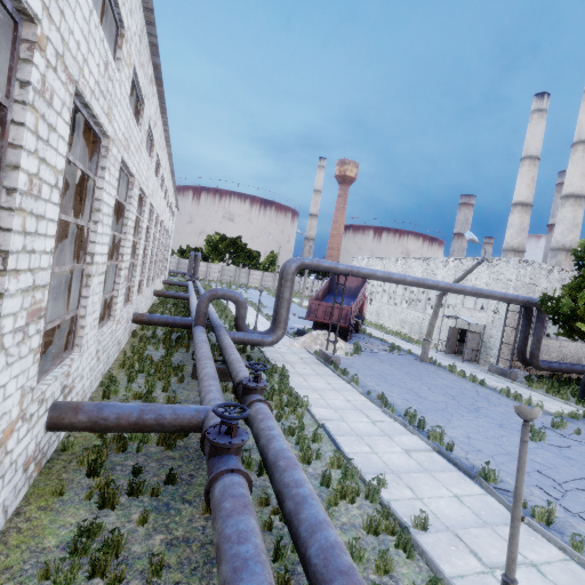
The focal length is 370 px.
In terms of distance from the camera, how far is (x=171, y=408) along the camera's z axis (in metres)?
7.93

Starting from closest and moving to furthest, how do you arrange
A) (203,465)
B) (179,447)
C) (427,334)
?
1. (203,465)
2. (179,447)
3. (427,334)

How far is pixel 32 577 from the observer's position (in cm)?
501

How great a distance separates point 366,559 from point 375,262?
39.3 meters

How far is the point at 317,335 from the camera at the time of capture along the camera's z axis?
2335cm

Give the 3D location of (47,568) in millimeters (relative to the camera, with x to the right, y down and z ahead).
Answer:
(-3237, 3665, 5044)

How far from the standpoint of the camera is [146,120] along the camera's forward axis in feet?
45.8

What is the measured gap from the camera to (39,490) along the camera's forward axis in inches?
264

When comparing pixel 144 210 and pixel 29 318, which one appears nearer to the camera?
pixel 29 318

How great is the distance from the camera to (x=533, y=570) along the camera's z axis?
624 centimetres

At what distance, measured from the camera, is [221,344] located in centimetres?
1527

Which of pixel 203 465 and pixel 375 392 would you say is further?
pixel 375 392

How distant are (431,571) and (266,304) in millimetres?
41185

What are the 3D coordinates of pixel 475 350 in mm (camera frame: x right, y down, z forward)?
(13518, 4240, 26182)

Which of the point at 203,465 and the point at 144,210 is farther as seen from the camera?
the point at 144,210

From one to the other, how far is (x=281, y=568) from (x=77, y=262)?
813 cm

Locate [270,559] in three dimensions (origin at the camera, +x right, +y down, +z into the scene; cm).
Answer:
(-33, 420, 579)

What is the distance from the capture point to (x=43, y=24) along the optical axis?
15.3ft

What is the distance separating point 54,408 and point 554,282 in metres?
29.9

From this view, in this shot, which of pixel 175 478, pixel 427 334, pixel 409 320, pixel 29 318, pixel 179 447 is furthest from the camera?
pixel 409 320

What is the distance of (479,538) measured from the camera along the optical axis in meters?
6.88

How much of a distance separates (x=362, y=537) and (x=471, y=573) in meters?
1.84

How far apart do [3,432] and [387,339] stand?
2927 centimetres
